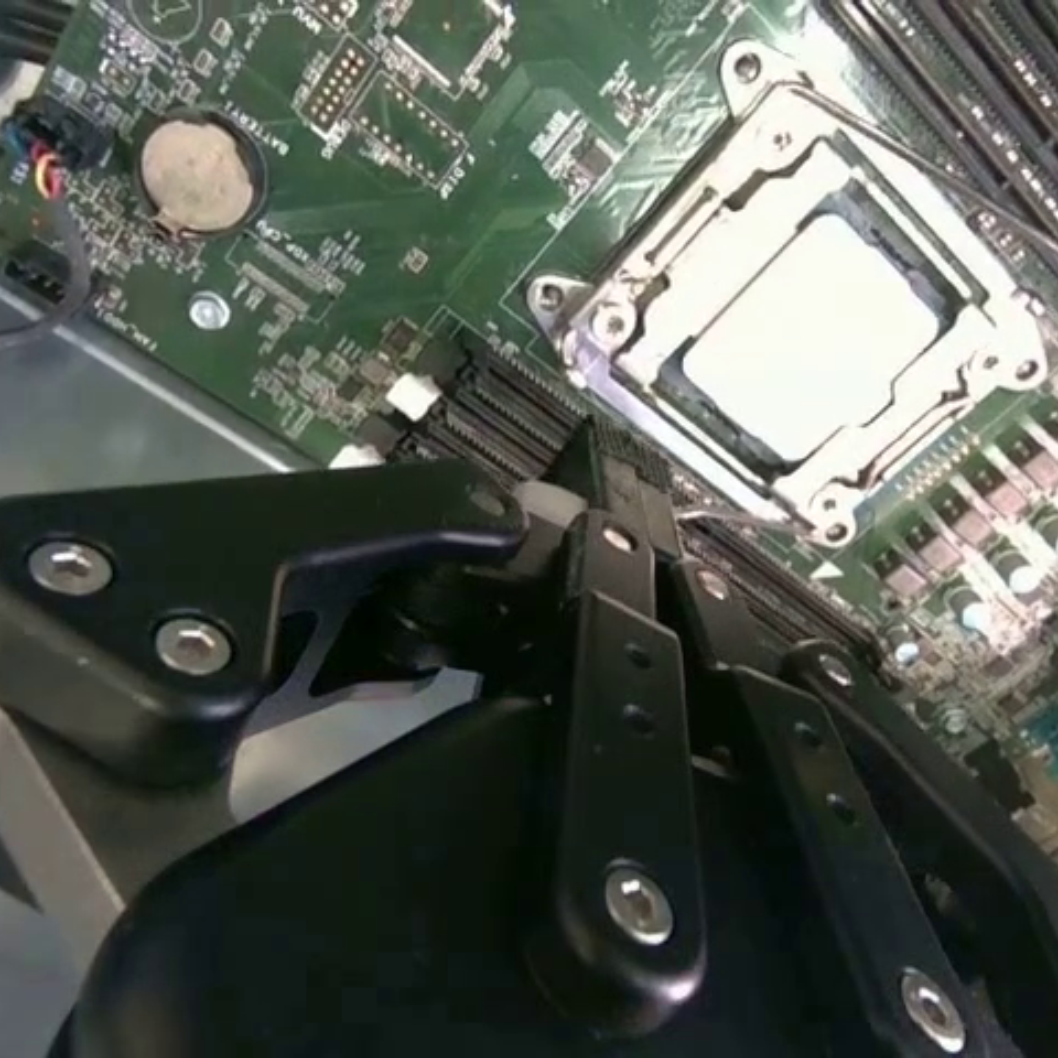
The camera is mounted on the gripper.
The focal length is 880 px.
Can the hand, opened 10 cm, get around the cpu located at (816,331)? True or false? True.
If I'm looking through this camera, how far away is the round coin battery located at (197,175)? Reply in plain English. Approximately 16.1 cm.
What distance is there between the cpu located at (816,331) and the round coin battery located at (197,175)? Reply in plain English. The distance is about 12.6 cm.
